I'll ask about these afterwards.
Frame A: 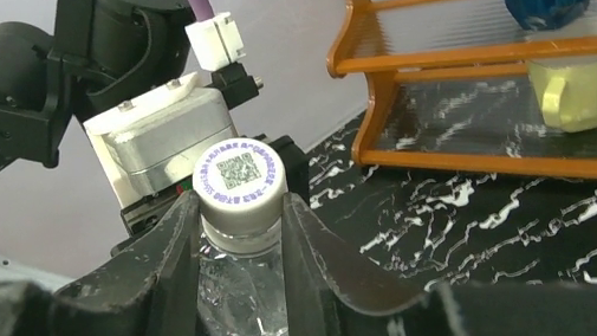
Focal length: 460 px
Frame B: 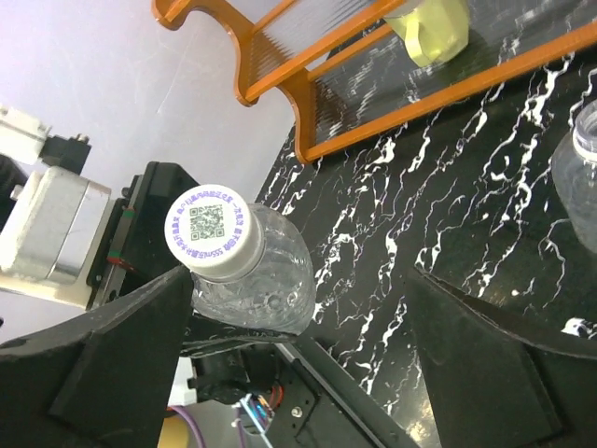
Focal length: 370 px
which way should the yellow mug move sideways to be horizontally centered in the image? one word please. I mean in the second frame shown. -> Left
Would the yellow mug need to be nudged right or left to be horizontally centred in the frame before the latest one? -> Left
